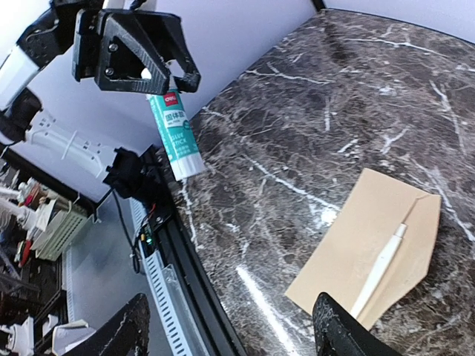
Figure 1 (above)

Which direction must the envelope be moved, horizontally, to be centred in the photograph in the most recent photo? left
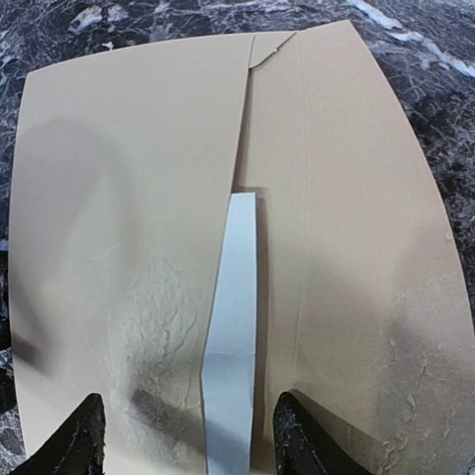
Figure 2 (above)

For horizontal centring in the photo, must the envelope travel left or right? right
